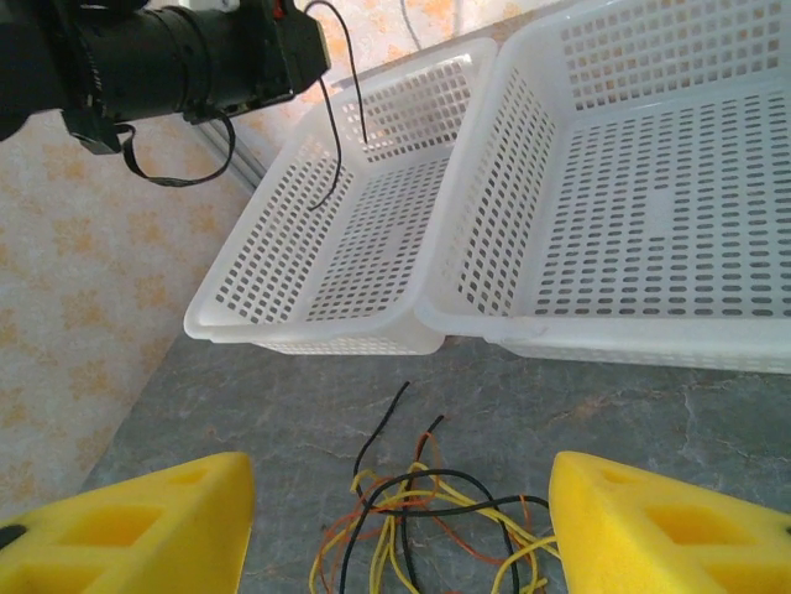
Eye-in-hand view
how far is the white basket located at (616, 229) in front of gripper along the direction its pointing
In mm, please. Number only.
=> 308
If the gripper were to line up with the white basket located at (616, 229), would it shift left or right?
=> right
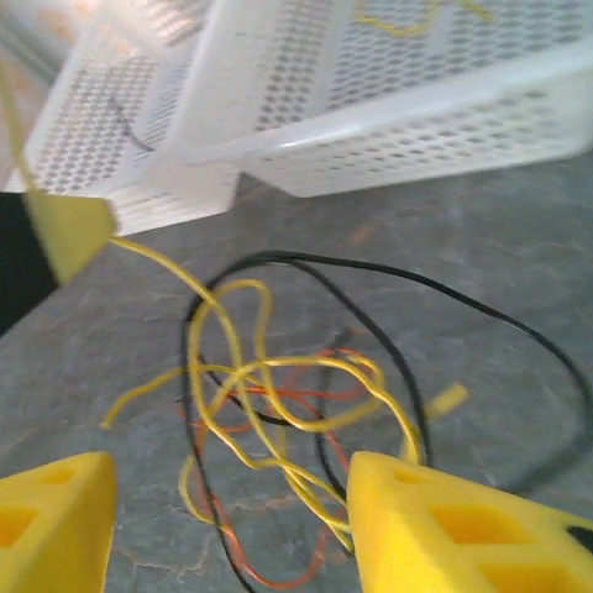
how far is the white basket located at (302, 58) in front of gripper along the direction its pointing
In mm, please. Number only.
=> 382
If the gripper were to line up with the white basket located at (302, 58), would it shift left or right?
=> right
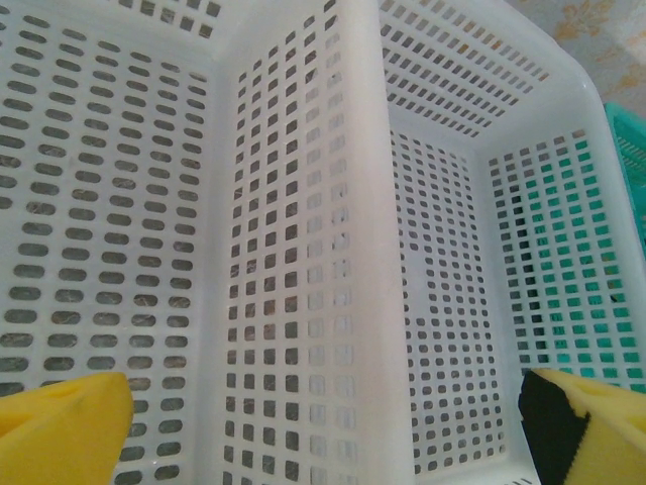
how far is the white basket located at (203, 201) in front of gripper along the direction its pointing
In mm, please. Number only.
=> 137
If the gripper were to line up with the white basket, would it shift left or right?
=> left
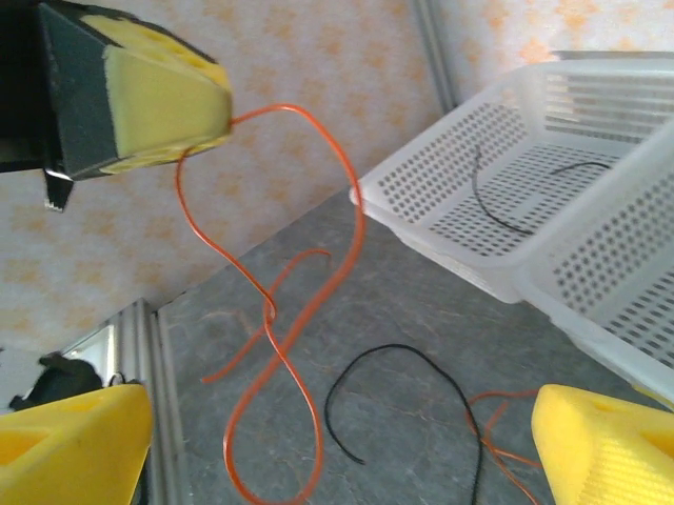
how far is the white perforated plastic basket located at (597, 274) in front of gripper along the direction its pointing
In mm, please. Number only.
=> 255
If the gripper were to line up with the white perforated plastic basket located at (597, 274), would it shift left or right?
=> right
